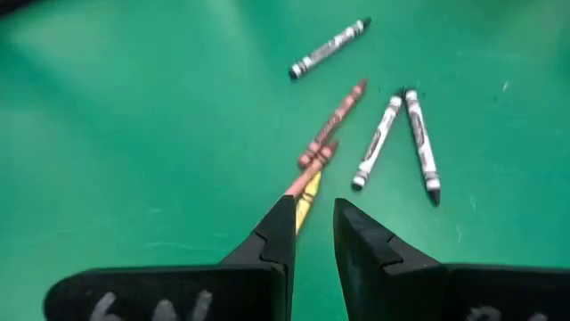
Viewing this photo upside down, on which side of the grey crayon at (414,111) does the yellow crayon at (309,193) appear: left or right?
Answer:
right
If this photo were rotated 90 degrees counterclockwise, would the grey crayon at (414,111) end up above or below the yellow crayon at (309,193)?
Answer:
above
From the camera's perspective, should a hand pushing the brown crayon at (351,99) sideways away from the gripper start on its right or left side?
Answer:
left
